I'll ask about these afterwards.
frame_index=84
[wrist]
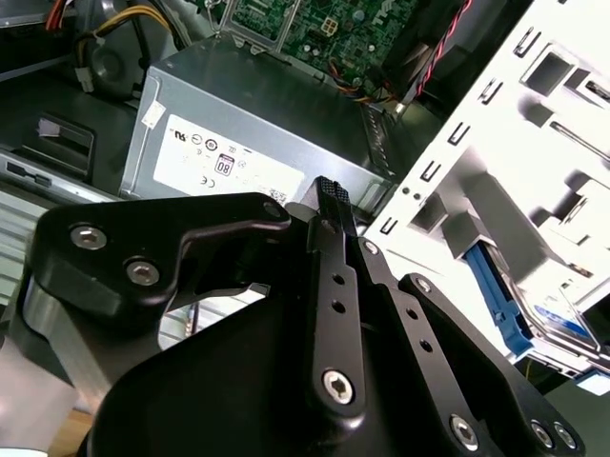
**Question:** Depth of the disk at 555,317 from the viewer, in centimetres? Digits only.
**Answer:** 31.3

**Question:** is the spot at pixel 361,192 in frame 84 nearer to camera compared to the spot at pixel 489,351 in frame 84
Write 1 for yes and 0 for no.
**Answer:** 0

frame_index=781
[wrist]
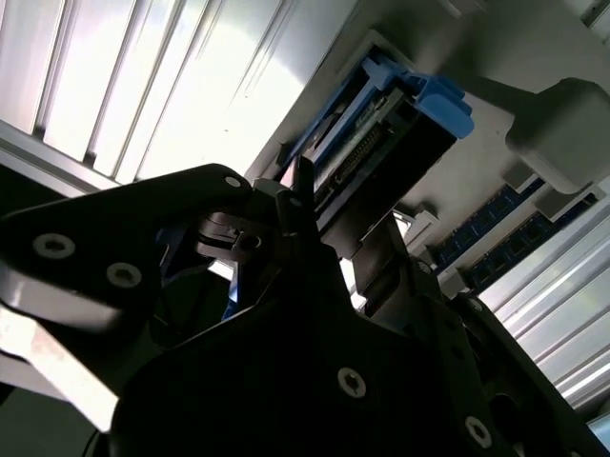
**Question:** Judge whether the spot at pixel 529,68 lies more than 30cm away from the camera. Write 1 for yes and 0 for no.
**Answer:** 0

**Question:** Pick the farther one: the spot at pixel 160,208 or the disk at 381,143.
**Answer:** disk at 381,143

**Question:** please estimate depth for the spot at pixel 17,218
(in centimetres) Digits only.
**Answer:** 6.8

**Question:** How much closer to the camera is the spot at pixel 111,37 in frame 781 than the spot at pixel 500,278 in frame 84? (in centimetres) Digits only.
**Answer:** 7.9

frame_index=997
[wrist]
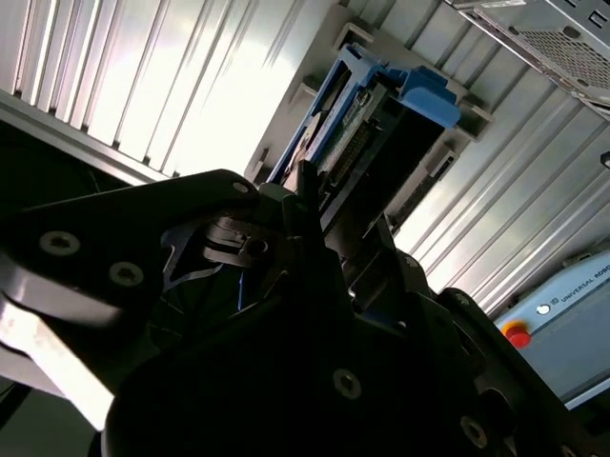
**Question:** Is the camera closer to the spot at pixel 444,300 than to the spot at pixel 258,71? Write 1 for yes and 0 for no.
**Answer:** 1

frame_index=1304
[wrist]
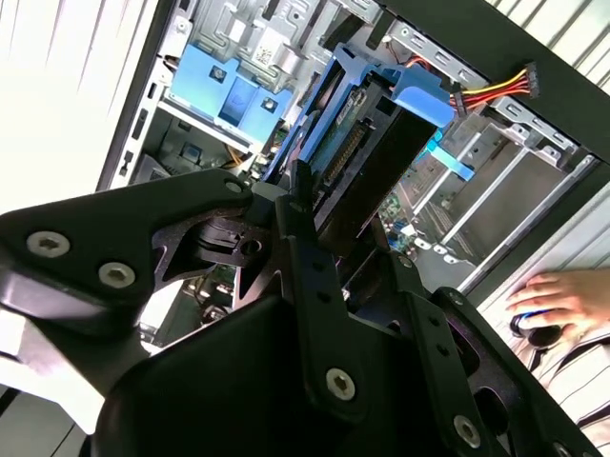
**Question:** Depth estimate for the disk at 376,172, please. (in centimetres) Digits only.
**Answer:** 11.9

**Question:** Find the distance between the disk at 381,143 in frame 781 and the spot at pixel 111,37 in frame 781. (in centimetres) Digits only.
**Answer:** 22.2

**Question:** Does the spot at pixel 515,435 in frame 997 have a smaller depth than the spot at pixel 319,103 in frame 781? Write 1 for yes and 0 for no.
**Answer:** 1

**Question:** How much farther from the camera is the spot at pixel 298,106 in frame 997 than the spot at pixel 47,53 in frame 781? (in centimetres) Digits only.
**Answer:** 16.5

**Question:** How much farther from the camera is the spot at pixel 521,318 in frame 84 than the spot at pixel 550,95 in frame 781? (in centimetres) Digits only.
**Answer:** 16.7

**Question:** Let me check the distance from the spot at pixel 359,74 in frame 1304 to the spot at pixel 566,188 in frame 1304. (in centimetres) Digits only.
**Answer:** 25.9

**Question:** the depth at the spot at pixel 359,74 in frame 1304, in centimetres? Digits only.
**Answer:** 13.7

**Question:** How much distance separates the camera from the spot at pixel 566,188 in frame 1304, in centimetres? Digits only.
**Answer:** 30.6

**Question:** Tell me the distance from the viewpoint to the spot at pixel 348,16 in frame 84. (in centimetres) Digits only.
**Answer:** 28.5

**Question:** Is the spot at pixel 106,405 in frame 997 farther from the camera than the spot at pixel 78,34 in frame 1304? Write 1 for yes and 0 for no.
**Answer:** 0

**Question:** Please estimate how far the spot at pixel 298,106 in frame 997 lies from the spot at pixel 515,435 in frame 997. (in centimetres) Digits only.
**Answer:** 38.2

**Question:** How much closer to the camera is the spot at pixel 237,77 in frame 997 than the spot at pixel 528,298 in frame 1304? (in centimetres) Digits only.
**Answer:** 12.3

